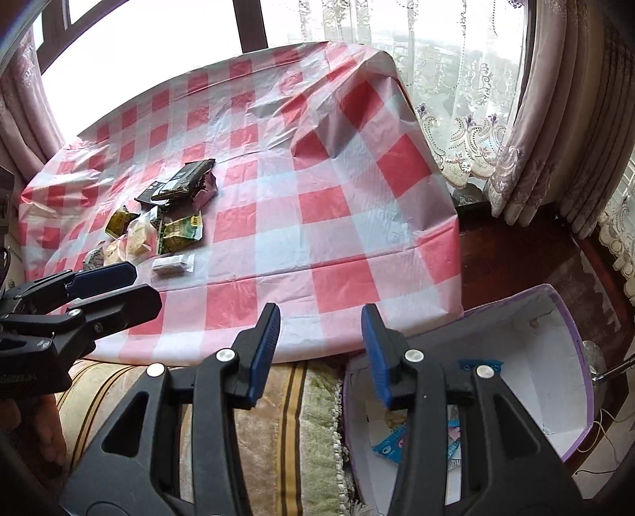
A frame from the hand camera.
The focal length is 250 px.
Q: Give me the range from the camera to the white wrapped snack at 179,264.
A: 9.8 in
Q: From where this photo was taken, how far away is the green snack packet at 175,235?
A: 10.5 in
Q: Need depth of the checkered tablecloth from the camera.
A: 11.7 in
